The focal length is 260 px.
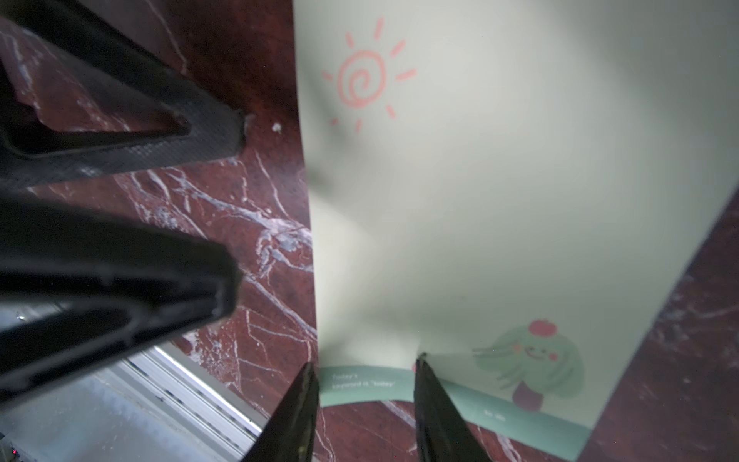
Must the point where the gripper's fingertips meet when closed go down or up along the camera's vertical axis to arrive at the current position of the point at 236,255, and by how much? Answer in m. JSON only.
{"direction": "up", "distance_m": 0.039}

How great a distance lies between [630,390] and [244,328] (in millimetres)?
163

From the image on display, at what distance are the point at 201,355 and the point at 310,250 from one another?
0.388ft

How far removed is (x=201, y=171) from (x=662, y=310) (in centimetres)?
16.2

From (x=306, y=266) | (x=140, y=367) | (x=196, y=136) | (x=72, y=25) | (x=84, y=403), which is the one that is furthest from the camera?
(x=84, y=403)

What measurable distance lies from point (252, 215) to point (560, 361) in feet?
0.386

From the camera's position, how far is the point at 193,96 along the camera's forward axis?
7.8 centimetres

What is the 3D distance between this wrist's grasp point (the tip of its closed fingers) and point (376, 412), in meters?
0.056

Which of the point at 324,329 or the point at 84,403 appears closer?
the point at 324,329

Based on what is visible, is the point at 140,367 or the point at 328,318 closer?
the point at 328,318

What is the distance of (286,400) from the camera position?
0.246ft

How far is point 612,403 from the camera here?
9.4 centimetres

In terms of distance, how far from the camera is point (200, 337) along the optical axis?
15.4cm

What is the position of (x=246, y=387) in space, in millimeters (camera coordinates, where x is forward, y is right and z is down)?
(162, -73, 93)

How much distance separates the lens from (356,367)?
0.098 m

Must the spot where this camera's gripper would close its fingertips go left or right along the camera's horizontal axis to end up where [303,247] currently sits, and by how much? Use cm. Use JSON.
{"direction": "left", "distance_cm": 2.5}

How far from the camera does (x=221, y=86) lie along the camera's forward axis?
0.288 ft

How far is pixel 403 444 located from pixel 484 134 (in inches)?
5.98

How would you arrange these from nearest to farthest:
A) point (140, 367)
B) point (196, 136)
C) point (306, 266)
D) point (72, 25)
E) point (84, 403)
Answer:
1. point (72, 25)
2. point (196, 136)
3. point (306, 266)
4. point (140, 367)
5. point (84, 403)

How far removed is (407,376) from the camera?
96mm

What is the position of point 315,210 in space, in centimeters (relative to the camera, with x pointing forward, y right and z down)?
(8.2, -1.5, -0.5)

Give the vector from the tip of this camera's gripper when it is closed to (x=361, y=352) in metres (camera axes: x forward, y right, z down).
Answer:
(0.000, -0.001, -0.008)

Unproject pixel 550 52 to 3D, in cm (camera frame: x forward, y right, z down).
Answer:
(5.4, 3.9, -3.4)

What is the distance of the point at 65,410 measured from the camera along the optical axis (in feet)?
0.881

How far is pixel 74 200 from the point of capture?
13.6cm

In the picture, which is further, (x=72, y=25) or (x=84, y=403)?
(x=84, y=403)

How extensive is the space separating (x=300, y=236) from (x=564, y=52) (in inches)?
3.60
